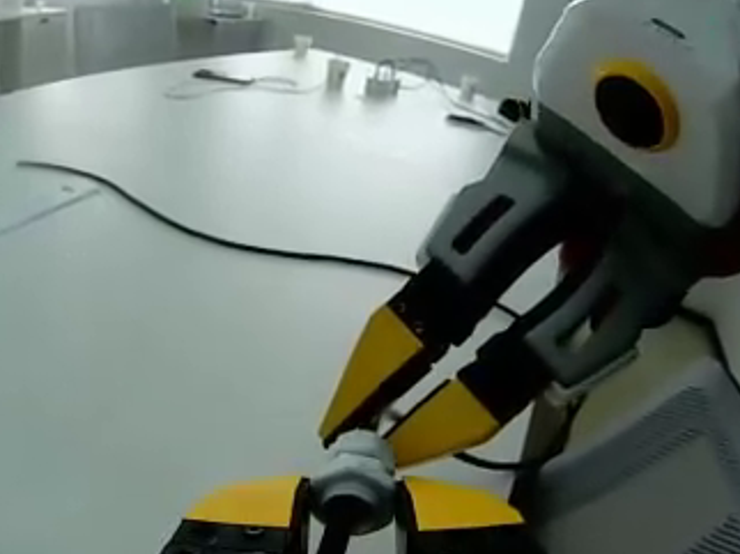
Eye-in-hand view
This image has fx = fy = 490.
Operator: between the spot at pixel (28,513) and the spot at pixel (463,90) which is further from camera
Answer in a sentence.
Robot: The farther one is the spot at pixel (463,90).
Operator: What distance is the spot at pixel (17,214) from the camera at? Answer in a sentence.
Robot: I'd estimate 48.1 centimeters.
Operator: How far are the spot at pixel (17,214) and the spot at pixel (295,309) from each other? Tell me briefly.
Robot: Looks like 37.5 centimeters.
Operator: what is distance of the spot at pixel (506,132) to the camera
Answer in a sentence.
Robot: I'd say 138.0 centimeters.
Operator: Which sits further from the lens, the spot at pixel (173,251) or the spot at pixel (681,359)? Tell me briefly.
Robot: The spot at pixel (681,359), I'd say.
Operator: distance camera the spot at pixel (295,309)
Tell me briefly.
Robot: 46.5 centimeters, roughly.
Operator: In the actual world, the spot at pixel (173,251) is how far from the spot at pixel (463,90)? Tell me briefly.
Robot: 149.9 centimeters
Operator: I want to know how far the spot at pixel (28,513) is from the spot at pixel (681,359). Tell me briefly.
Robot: Looks like 244.2 centimeters.
